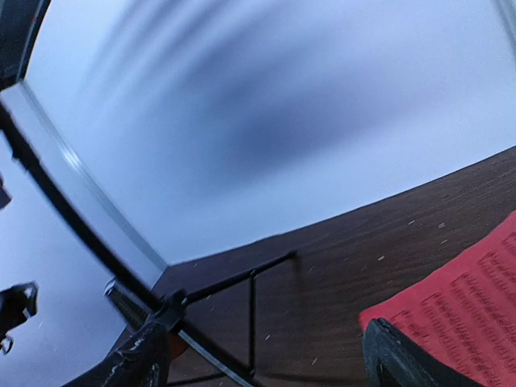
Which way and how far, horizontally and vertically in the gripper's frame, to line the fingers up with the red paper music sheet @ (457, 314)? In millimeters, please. 227 millimeters right; 140 millimeters down.
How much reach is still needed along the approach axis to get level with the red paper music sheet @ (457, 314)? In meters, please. 0.103 meters.
